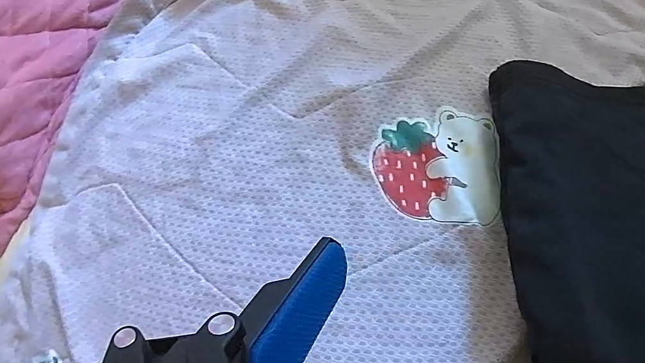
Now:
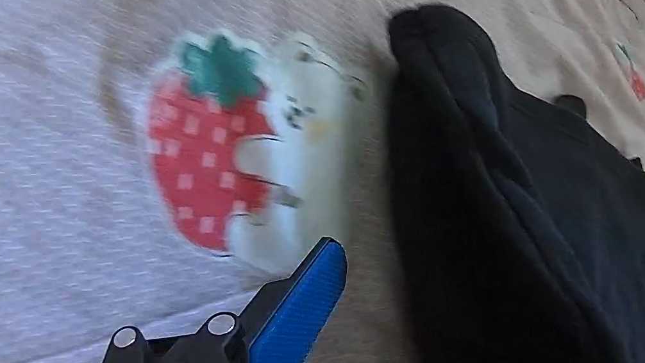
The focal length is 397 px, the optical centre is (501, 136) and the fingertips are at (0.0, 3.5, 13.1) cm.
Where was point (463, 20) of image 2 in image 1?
[528, 64]
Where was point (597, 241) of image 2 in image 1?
out of view
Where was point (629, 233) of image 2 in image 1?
out of view
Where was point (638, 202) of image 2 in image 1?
out of view
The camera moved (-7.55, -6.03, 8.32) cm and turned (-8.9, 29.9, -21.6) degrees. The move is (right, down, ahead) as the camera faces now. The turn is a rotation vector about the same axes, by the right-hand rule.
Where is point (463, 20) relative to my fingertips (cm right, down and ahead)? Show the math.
In image 1: (528, 64)
Lens distortion: small
With the camera's turn undone = (528, 64) rotated by (8.9, -29.9, 21.6) degrees = (352, -37)
Shift in x = 352 - 463 = -111 px
Pixels from centre = 352 - 501 = -149 px
Depth = (focal length * move right - pixels from centre * move ahead) / shift = (397 * (-7.55) - (-149) * 8.32) / (-111) = (-2997.35 - (-1239.68)) / (-111) = -1757.67 / (-111) = 15.8 cm
Right of the camera ~ -1.6 cm
Down from the camera ~ -4.8 cm
From the fingertips = (right, down, depth) - fingertips = (-1.6, -4.8, 15.8) - (0.0, 3.5, 13.1) = (-1.6, -8.3, 2.7) cm
Between the fingers? no
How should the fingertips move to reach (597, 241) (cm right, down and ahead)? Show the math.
In image 1: out of view, so can't triangulate
Depth ~ 22.5 cm
Right of the camera ~ 5.7 cm
Down from the camera ~ 6.2 cm
From the fingertips = (right, down, depth) - fingertips = (5.7, 6.2, 22.5) - (0.0, 3.5, 13.1) = (5.7, 2.7, 9.4) cm
Between the fingers? no
